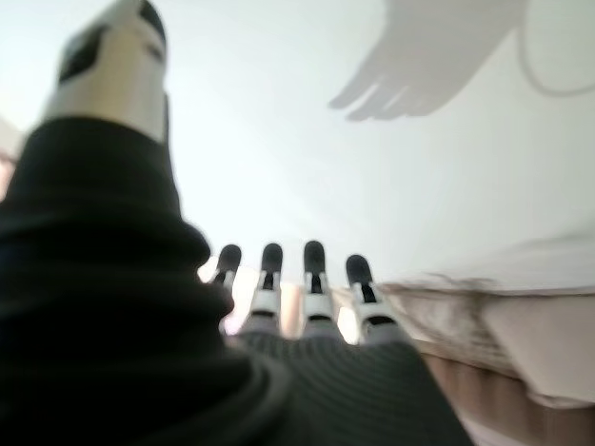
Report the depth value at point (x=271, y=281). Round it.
0.12 m

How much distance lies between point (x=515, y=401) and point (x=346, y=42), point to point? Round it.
1.31 m

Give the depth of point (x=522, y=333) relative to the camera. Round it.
0.80 m

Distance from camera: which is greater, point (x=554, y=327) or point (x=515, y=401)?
point (x=515, y=401)

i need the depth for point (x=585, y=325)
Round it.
0.67 m

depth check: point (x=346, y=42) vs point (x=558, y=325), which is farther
point (x=558, y=325)

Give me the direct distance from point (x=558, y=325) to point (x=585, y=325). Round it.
0.05 m

